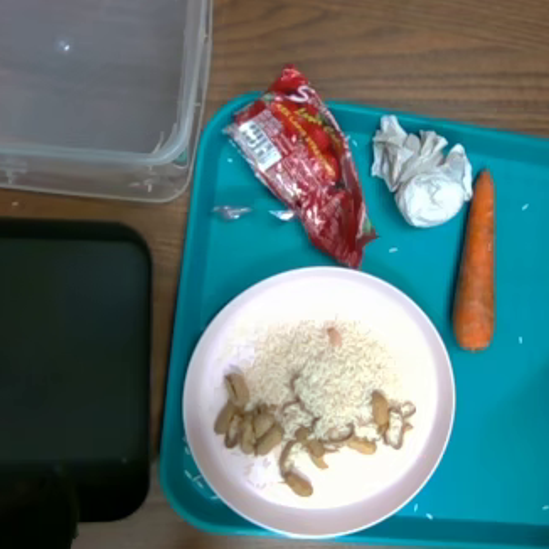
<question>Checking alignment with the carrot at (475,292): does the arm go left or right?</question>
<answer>right</answer>
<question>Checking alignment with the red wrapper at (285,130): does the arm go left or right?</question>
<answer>left</answer>
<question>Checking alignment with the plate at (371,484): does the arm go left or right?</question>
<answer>right</answer>
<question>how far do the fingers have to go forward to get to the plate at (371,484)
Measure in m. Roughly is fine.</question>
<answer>0.22 m</answer>
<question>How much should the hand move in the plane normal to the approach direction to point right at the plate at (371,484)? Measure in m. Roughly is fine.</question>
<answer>0.03 m to the right, then 0.22 m down</answer>
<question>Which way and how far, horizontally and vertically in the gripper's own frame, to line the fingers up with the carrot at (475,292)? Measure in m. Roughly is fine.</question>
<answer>0.10 m to the right, then 0.09 m down</answer>
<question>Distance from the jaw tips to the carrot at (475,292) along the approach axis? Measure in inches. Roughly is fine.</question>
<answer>11 in</answer>
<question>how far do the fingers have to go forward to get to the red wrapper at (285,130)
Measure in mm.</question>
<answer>309 mm</answer>
